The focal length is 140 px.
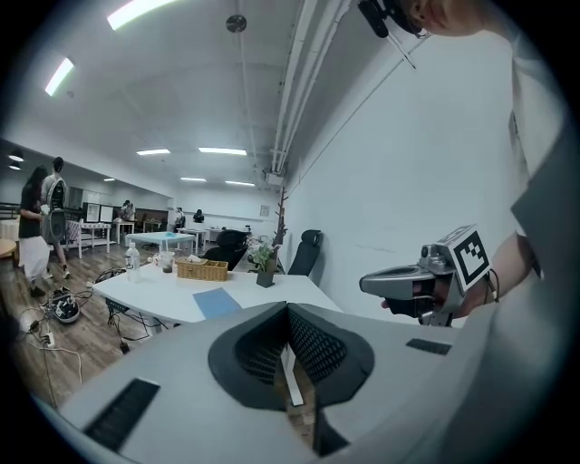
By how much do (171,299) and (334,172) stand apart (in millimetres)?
1524

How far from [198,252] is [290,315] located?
5221 millimetres

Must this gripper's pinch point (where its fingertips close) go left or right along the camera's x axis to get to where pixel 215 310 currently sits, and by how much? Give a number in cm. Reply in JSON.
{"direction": "left", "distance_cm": 28.9}

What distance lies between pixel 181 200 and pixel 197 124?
3649 mm

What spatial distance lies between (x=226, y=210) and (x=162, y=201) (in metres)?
2.93

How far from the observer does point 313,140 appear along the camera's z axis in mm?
2037

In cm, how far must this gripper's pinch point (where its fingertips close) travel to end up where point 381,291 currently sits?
13.7

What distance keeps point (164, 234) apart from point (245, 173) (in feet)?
13.21

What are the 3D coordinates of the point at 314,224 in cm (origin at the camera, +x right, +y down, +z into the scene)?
(32.3, -8.8, 168.0)

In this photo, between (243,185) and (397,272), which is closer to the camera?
(397,272)

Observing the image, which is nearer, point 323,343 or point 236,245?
point 323,343

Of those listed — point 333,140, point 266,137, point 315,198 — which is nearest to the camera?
point 333,140

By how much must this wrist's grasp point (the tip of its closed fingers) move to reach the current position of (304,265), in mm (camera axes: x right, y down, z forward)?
(149, 264, 1138)

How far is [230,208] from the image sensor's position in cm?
527.3

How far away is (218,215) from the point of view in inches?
205.65

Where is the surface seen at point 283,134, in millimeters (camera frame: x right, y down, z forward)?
(-93, -1835, 2257)

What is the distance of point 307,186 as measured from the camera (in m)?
2.15

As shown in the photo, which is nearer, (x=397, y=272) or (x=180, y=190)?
(x=397, y=272)

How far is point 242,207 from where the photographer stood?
532.8 cm

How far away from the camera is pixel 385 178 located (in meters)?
0.63

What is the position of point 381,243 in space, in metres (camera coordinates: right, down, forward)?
(0.492, 0.063, 0.631)

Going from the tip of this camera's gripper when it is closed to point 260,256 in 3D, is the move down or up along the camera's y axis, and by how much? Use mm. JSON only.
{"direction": "down", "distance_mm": 101}

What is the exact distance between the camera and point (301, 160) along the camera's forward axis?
2.75 metres

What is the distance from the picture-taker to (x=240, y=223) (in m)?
5.33

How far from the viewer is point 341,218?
42.24 inches

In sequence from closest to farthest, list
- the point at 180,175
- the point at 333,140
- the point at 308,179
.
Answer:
the point at 333,140
the point at 308,179
the point at 180,175

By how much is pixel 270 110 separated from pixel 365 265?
3211mm
